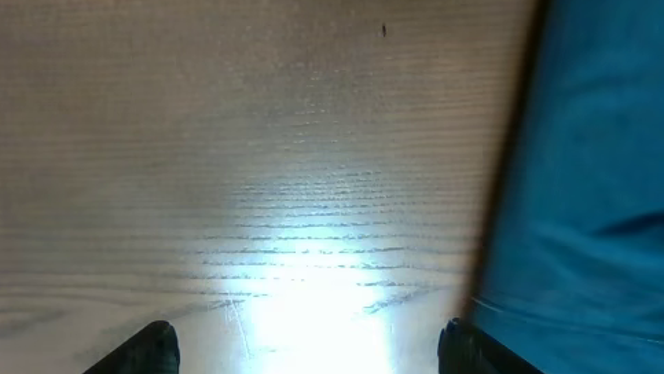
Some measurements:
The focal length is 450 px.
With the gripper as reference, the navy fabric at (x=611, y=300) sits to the right.
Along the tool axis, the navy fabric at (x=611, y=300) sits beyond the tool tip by 0.128 meters.
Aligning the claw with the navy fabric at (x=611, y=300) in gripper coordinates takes 0.172 meters right and 0.097 meters down.
